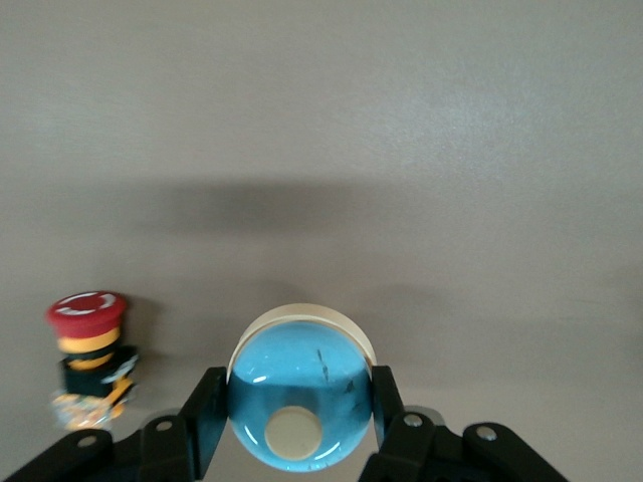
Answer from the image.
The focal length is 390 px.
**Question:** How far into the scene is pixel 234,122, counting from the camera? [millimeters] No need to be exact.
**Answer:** 210 millimetres

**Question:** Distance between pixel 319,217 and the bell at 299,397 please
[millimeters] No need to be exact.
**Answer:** 107 millimetres

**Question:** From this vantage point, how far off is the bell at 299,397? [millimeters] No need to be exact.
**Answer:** 132 millimetres

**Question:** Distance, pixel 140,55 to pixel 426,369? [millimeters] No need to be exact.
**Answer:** 238 millimetres

